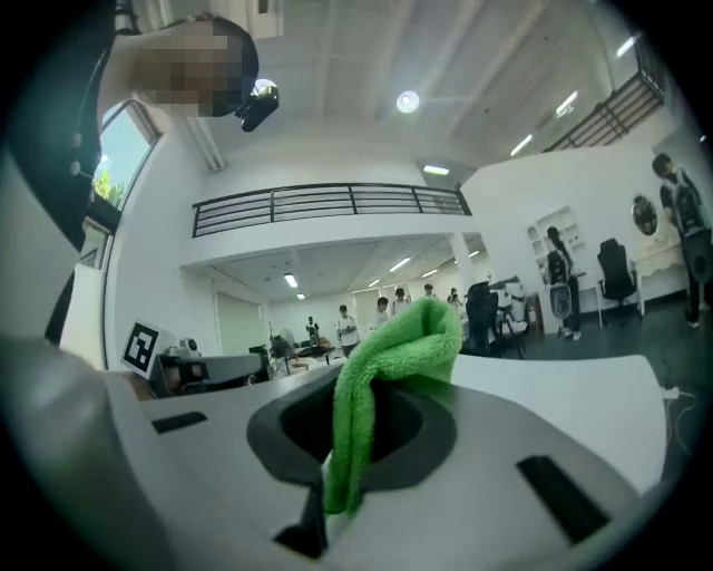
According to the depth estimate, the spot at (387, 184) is 3.1 m from the camera.
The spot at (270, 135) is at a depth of 2.8 m.
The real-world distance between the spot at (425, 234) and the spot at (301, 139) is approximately 3.4 m.
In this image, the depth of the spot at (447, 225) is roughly 3.1 m.
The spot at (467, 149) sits 4.1 m from the camera.
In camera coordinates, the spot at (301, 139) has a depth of 3.0 m.
